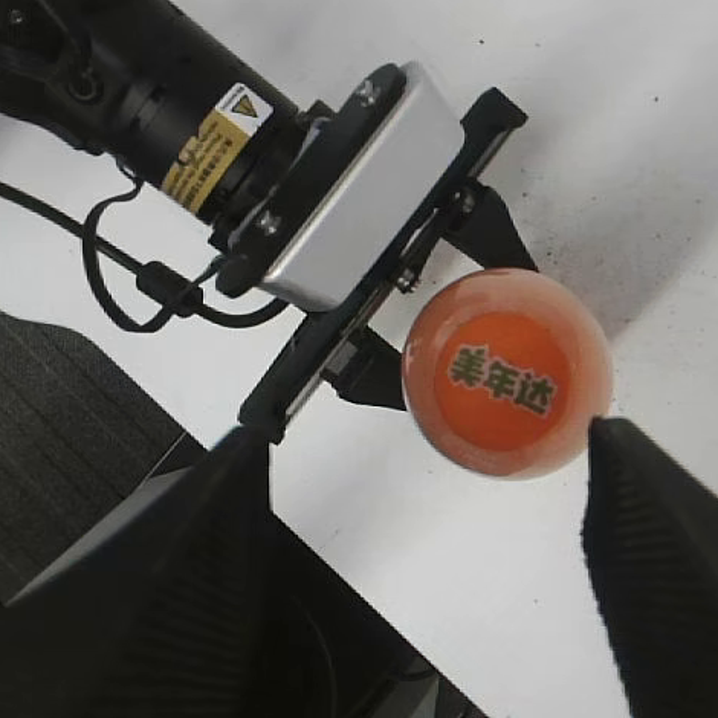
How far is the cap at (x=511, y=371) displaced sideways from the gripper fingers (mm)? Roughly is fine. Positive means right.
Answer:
17
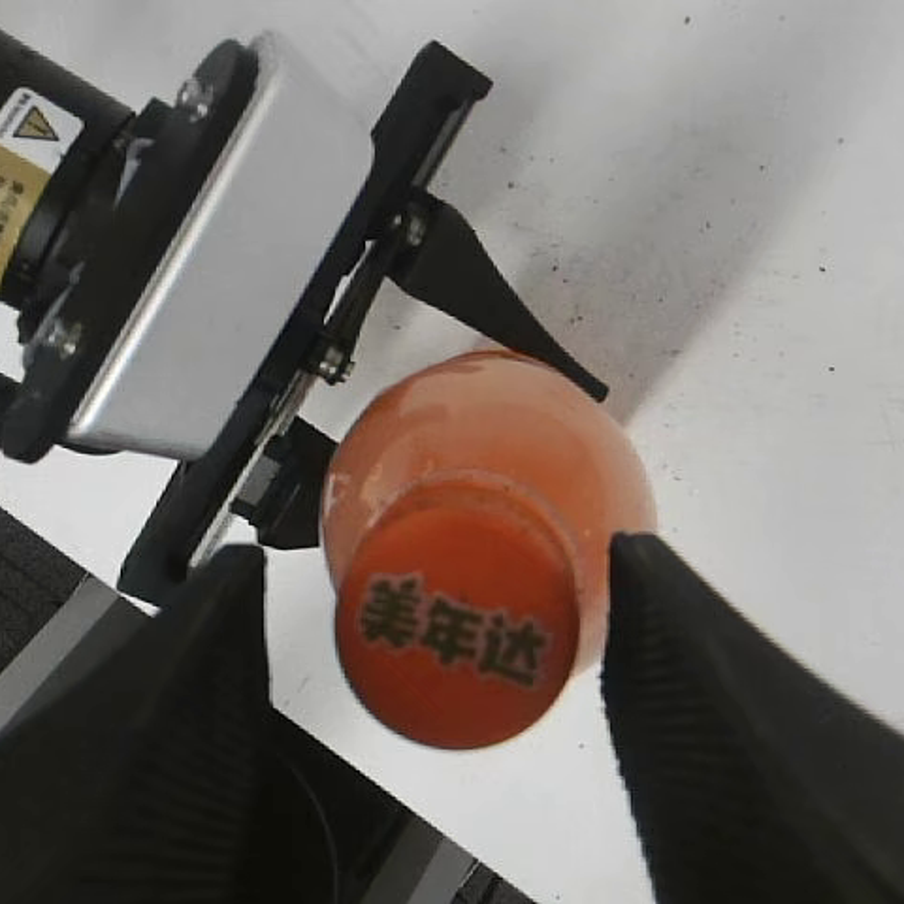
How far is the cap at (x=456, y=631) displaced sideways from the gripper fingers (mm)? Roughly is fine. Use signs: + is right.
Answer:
2
